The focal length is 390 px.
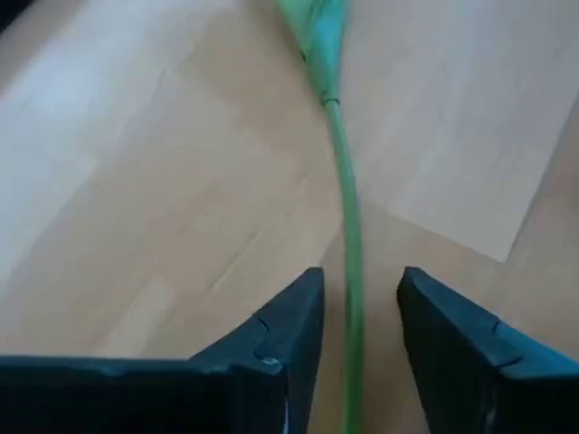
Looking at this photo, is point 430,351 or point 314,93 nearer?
point 430,351

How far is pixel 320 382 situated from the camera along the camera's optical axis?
0.348ft

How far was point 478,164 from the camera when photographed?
12.1 centimetres

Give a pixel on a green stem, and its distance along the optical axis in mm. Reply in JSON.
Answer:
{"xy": [348, 261], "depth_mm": 117}

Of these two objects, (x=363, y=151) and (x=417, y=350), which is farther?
(x=363, y=151)

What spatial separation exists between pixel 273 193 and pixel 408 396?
0.074 metres

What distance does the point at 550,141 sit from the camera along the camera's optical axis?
117 millimetres

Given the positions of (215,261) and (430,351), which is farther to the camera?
(215,261)

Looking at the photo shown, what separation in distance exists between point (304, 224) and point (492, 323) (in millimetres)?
67

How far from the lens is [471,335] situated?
0.065m

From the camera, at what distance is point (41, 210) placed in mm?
154

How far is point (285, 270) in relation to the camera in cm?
12.2

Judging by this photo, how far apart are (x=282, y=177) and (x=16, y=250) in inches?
3.97

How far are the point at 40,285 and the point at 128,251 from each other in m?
0.033

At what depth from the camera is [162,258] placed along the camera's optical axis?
0.134m

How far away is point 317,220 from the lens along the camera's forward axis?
12.5 cm

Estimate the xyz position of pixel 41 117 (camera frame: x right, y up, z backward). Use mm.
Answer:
(-104, 42, -173)

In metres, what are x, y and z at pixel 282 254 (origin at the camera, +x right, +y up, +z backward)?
(-0.002, -0.012, -0.124)
